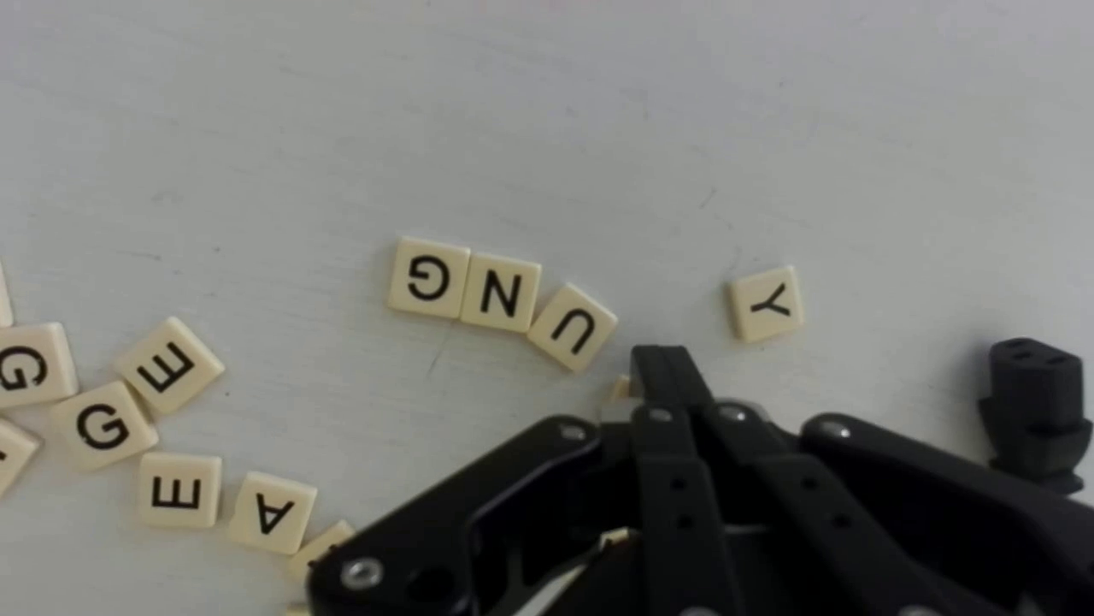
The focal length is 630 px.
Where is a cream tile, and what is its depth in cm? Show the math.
Pixel: (104, 429)
Edge pixels: (64, 442), (140, 410)
Size in the image = sqrt((140 - 64)^2 + (442 - 410)^2) = 82 px
True size ≈ 2.0 cm
Distance from the camera = focal length * true size / size in the image = 630 * 2.0 / 82 = 15.4 cm
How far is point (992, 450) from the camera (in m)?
0.194
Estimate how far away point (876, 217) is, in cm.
17.9
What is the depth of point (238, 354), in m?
0.162
